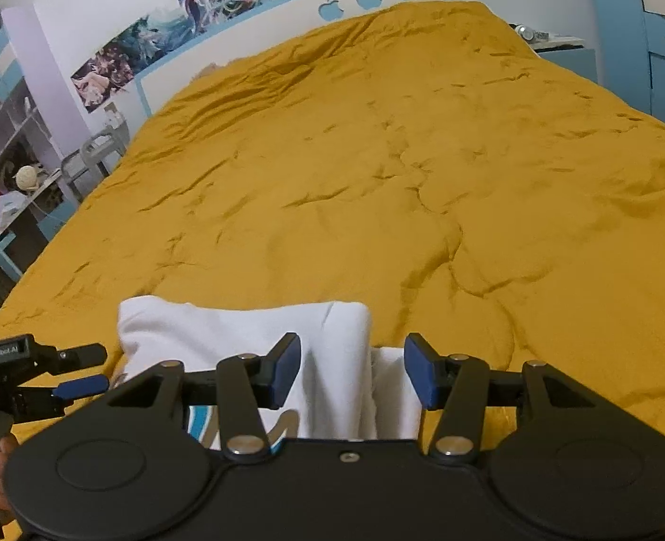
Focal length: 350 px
Which is closest to the camera between point (52, 183) and point (381, 469)?
Point (381, 469), by the look of it.
Find the distance between point (478, 26) and the camera.
It's roughly 0.855m from the lens.
Please compare point (579, 25) and point (436, 83) and say which is nearer to the camera.
It's point (436, 83).
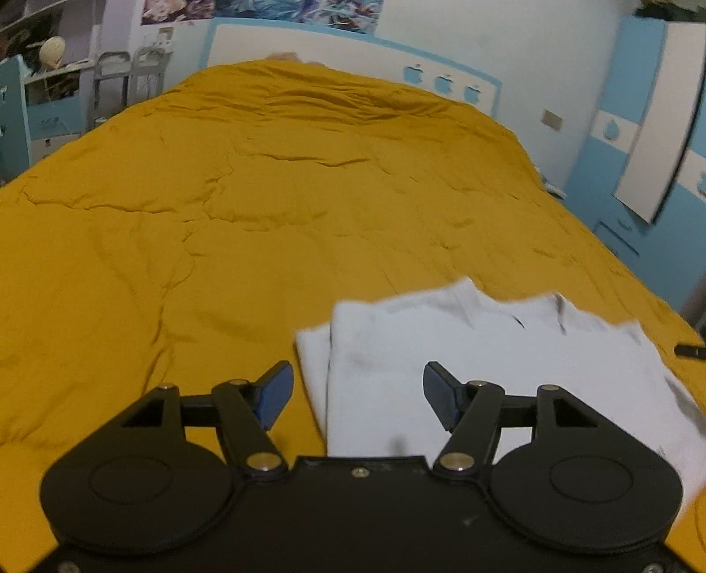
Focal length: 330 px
Which is closest to the camera between point (565, 326) and point (248, 131)?
Point (565, 326), by the look of it.
Find the distance between point (339, 445) and the camera.
It's roughly 0.180m from the lens.
Please compare point (520, 231) and point (529, 408) and say which is nearer to the camera.
It's point (529, 408).
